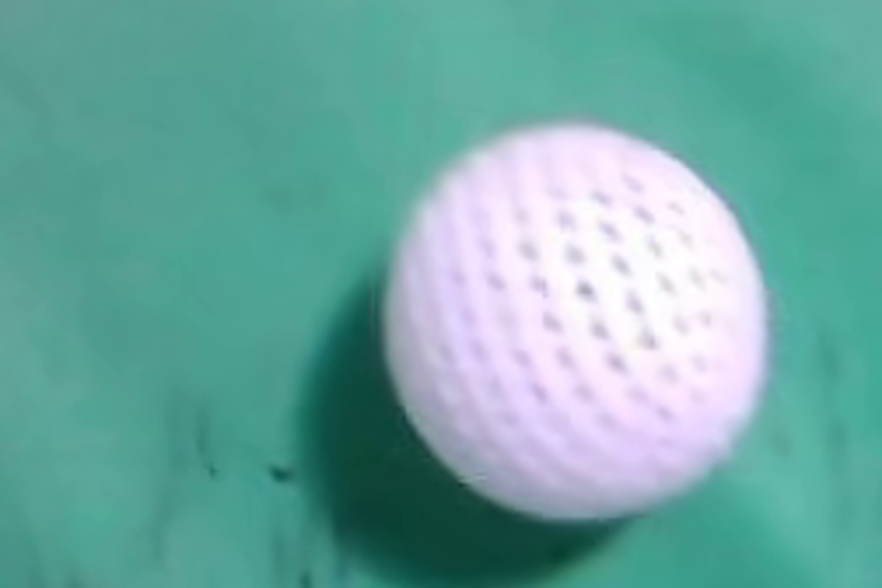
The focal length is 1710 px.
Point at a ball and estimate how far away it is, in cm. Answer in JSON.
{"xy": [579, 309], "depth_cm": 17.6}
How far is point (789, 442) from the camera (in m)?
0.213
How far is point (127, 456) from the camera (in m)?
0.218
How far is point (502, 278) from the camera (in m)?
0.177
